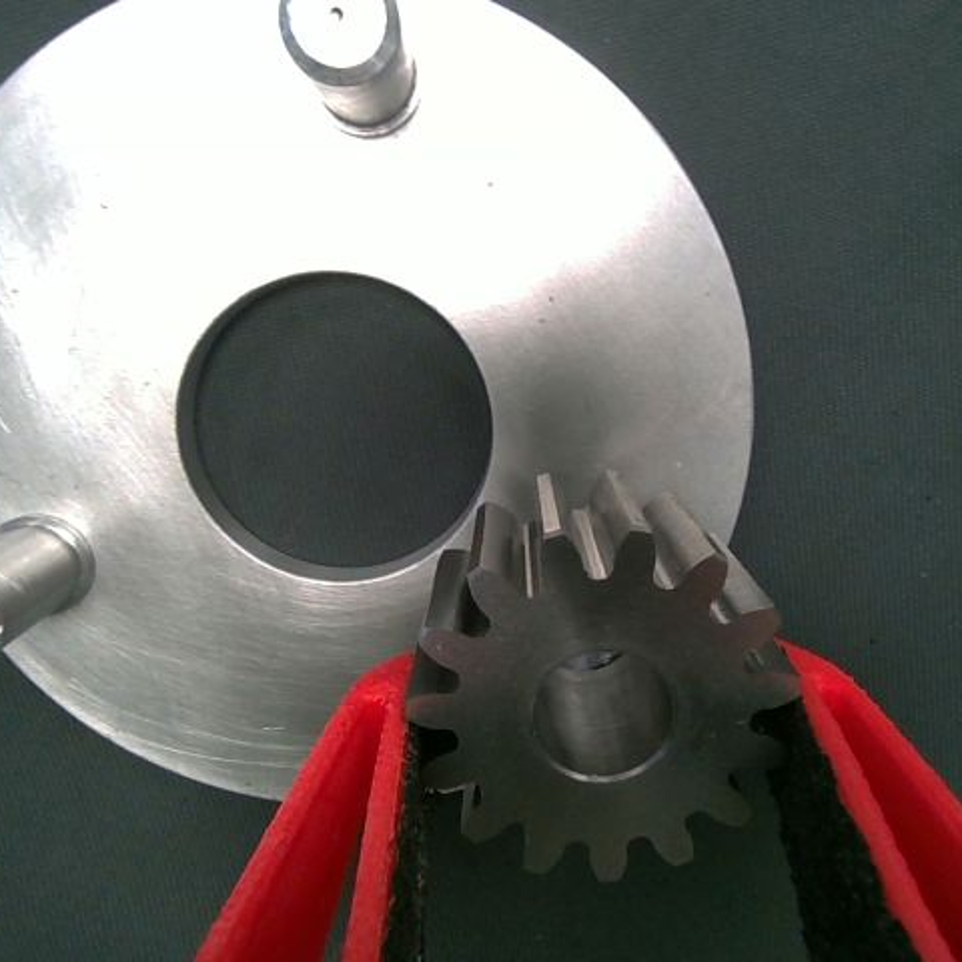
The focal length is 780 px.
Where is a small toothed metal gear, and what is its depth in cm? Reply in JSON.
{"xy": [630, 616], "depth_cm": 7.8}
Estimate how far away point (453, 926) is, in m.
0.156
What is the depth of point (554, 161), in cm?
11.8
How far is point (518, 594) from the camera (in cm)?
7.7
